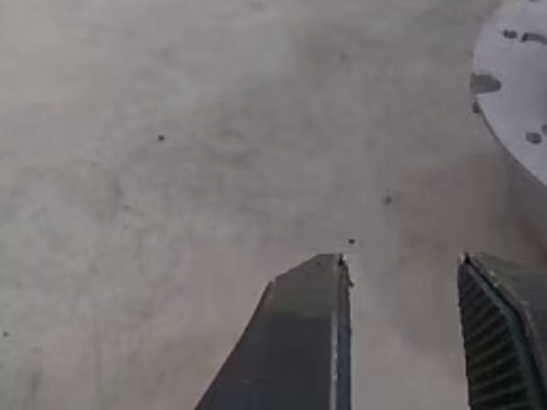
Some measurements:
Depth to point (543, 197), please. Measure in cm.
13.8 cm.
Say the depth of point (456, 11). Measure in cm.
22.0 cm.
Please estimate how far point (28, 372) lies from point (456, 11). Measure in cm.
14.1 cm.
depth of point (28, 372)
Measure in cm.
14.2 cm.
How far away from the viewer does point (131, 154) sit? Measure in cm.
18.2 cm.
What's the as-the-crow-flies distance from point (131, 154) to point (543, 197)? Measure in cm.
8.7 cm.
